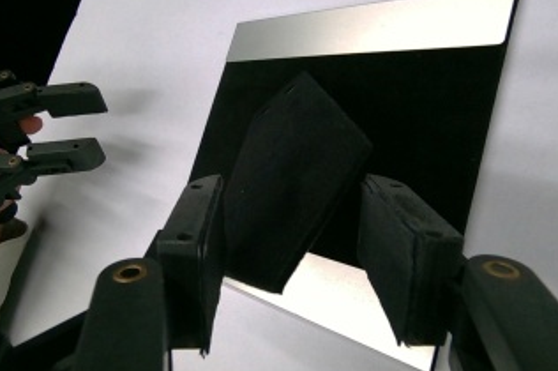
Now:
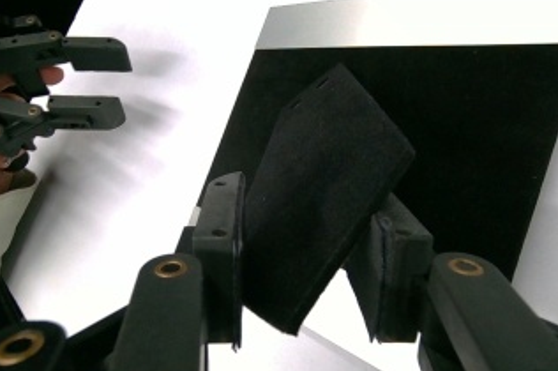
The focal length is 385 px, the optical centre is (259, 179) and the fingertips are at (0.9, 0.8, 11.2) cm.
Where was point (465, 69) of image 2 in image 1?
[409, 74]
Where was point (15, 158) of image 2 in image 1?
[1, 209]
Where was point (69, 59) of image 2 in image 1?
[46, 107]
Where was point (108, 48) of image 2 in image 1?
[82, 92]
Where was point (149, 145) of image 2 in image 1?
[135, 182]
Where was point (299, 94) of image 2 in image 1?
[268, 101]
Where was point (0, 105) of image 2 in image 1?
out of view
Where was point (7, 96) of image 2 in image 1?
out of view
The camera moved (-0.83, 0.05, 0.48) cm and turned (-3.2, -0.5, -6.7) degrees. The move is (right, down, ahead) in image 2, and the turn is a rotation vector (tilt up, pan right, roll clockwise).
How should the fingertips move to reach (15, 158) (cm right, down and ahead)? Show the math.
Match in image 1: (1, 209)
Lens distortion: small
With the camera's turn undone = (1, 209) rotated by (3.2, 0.5, 6.7) degrees = (6, 157)
Shift in x = 6 - 15 = -9 px, too small to triangulate
Depth by eye ≈ 29.4 cm
Right of the camera ≈ -18.9 cm
Down from the camera ≈ -1.7 cm
Offset = (right, down, depth) - fingertips = (-18.9, -1.7, 29.4) - (0.9, 0.8, 11.2) = (-19.8, -2.5, 18.2) cm
Between the fingers? no
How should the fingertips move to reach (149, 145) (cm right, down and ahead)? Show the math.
Match in image 1: (135, 182)
Lens distortion: small
With the camera's turn undone = (135, 182) rotated by (3.2, 0.5, 6.7) degrees = (140, 146)
Shift in x = 140 - 149 = -9 px, too small to triangulate
Depth by eye ≈ 27.3 cm
Right of the camera = (x - centre x) * depth / focal length = (149 - 259) * 27.3 / 385 = -7.8 cm
Down from the camera = (y - centre y) * depth / focal length = (145 - 179) * 27.3 / 385 = -2.4 cm
Offset = (right, down, depth) - fingertips = (-7.8, -2.4, 27.3) - (0.9, 0.8, 11.2) = (-8.7, -3.2, 16.1) cm
Between the fingers? no
